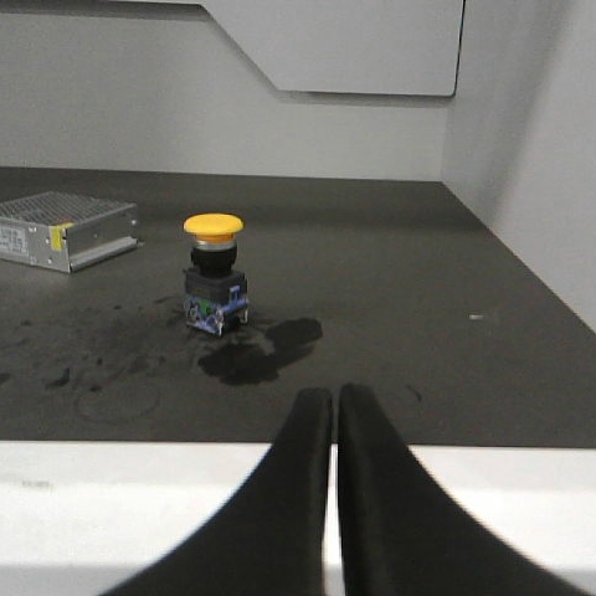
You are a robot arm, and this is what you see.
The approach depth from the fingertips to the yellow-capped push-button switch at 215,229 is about 28.7 cm.
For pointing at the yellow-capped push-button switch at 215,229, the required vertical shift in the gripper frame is down.
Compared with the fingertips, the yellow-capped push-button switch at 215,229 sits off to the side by 7.5 cm left.
